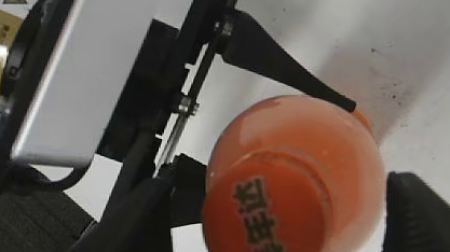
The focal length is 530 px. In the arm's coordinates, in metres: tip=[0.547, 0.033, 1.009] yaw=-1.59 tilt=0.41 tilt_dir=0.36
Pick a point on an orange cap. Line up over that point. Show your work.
Orange cap: pixel (266, 211)
Spot straight below the gripper: (279, 217)
Offset right in the picture ≈ -0.003 m
Offset up in the picture ≈ 0.001 m
Picture right, in the arm's axes = (cos(yaw), sin(yaw)) = (cos(-1.59), sin(-1.59)) = (-0.019, -1.000)
Picture up, in the arm's axes = (-sin(yaw), cos(yaw)) = (1.000, -0.019)
Move = offset right × picture right + offset up × picture up = -0.003 × (-0.019, -1.000) + 0.001 × (1.000, -0.019) = (0.001, 0.003) m
New position = tip + move = (0.547, 0.033) + (0.001, 0.003) = (0.548, 0.036) m
Distance to move = √(0.001² + 0.003²) = 0.003 m
Lined up already (within 0.02 m)? 0.003 < 0.02, so yes
